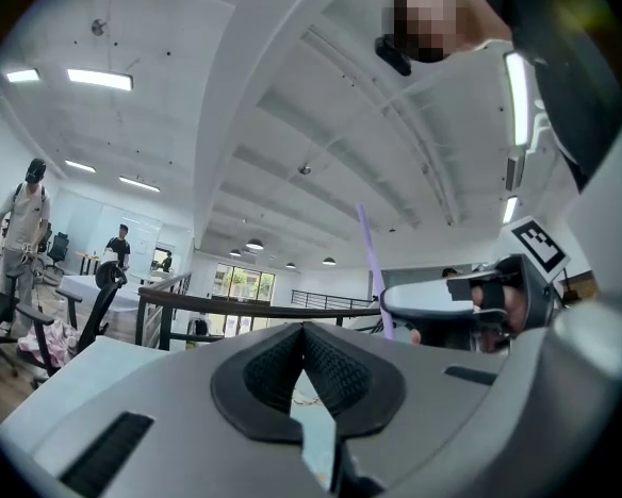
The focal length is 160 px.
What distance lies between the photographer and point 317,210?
510.6 centimetres

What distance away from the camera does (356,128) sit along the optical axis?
2148 mm

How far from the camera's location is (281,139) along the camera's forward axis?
2593 mm

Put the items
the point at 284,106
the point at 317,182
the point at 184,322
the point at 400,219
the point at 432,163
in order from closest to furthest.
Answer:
the point at 284,106 → the point at 432,163 → the point at 184,322 → the point at 317,182 → the point at 400,219

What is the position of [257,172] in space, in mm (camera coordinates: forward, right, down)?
(3498, -1274, -1835)

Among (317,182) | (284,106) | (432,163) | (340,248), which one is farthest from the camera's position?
(340,248)

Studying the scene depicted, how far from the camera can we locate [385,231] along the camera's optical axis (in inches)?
236.85

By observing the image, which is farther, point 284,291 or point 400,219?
point 284,291

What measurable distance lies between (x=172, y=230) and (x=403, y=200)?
6.93 metres

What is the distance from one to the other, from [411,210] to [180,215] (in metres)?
7.11

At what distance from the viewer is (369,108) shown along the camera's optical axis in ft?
5.76

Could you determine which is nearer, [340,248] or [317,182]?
[317,182]

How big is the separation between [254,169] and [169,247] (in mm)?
3746

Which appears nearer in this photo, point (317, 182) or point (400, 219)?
point (317, 182)

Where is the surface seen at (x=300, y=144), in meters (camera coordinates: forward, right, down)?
(2.661, -0.169, -1.956)

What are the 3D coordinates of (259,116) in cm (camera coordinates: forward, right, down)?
(210.2, -82.1, -219.0)

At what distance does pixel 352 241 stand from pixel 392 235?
1.75m

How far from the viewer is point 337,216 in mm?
5358

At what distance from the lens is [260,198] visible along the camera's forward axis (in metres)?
4.58

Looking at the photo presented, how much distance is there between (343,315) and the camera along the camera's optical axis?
1493 mm

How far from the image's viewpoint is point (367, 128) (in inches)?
83.19

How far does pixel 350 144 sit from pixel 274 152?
1.52 metres

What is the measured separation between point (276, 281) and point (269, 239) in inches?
81.01
